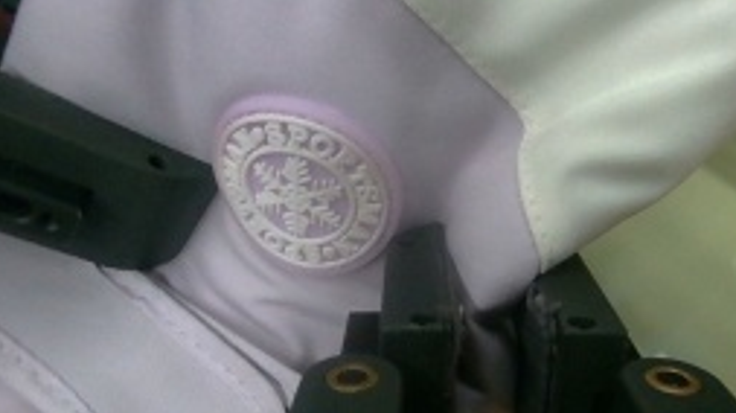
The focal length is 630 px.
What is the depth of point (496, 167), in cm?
8.4
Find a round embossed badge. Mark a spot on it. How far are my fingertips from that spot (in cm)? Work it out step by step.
Where the fingertips would meet: at (462, 289), depth ≈ 11.2 cm
Round embossed badge: at (304, 173), depth ≈ 8.2 cm
Forward = object depth − fingertip depth = 8.2 − 11.2 = -3.0 cm
Right of the fingertips ≈ -2.3 cm
Down from the fingertips ≈ -1.7 cm
Total distance = √(forward² + right² + down²) = √((-3.0)² + (-2.3)² + (-1.7)²) = 4.1 cm
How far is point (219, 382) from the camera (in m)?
0.087
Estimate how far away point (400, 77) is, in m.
0.076
